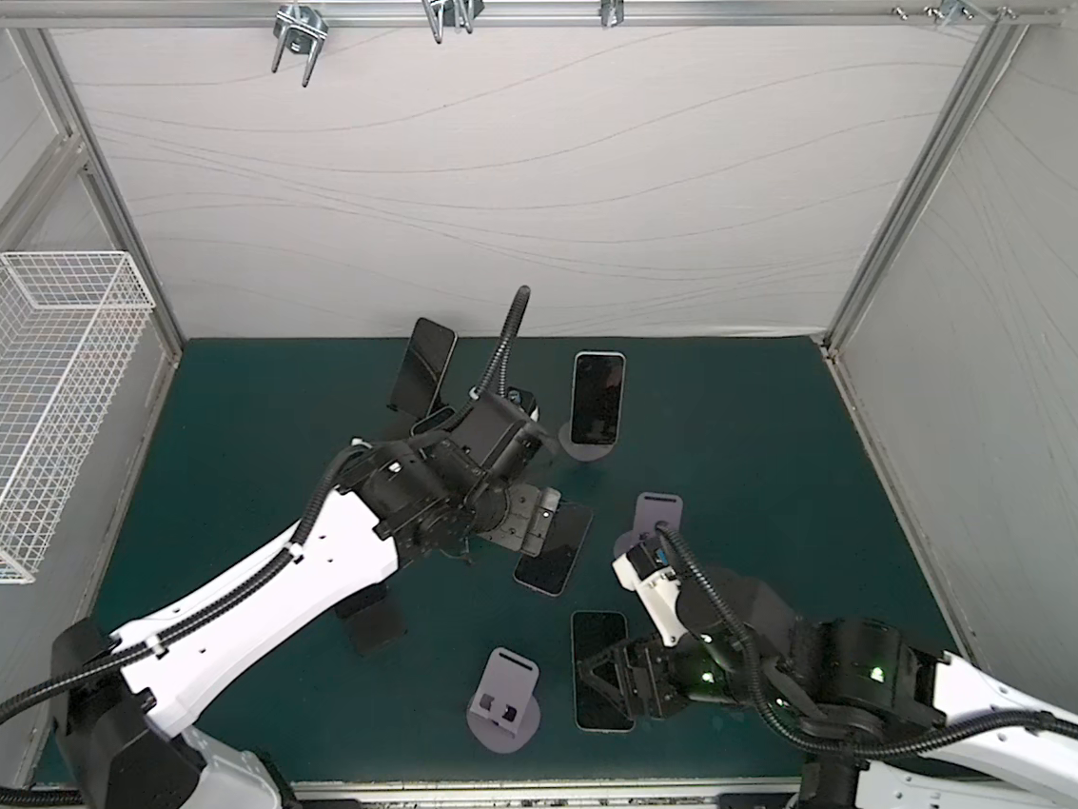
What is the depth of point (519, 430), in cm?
55.5
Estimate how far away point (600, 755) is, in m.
0.820
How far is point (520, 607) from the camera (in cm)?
93.7
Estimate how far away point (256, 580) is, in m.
0.445
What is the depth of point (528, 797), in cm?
78.6
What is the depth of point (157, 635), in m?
0.418
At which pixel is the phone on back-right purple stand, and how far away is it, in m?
(597, 410), 1.033 m
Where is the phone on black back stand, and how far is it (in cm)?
(422, 357), 138.7 cm
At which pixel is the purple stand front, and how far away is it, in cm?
(504, 714), 78.4 cm
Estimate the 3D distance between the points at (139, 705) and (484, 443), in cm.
28.7
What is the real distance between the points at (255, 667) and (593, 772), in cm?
49.5
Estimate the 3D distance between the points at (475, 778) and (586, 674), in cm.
23.3
